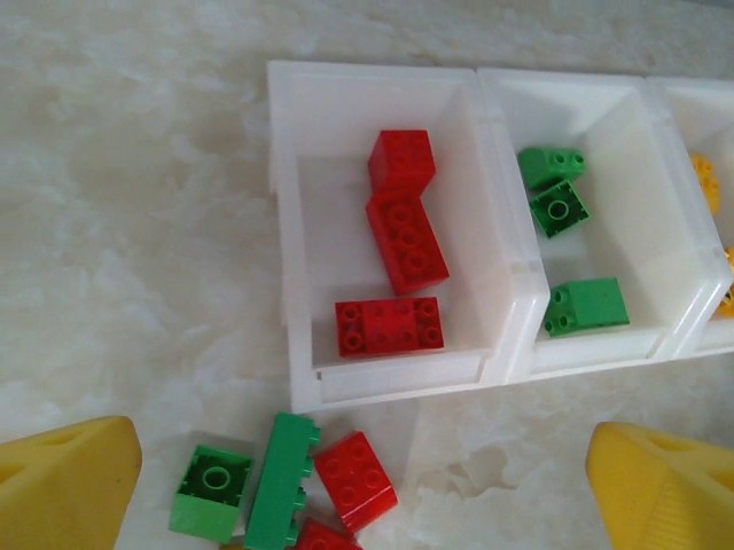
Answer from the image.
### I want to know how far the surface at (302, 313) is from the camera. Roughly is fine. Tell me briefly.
8 inches.

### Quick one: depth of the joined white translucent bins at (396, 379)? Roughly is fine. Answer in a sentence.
I'd say 9 inches.

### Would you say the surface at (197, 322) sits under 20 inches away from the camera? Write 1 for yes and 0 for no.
1

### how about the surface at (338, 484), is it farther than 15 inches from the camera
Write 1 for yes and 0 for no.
0

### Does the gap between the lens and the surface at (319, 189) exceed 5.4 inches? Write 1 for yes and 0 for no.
1

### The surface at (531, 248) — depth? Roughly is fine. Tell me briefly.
9 inches or so.

